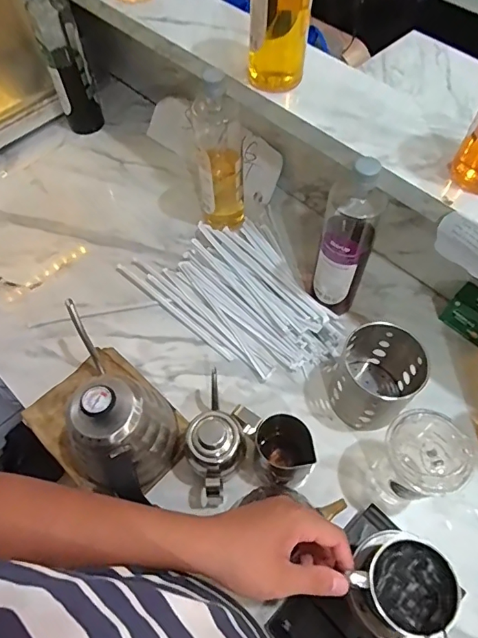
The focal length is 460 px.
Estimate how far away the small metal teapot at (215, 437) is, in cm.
57.6
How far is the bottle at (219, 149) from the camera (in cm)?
70.4
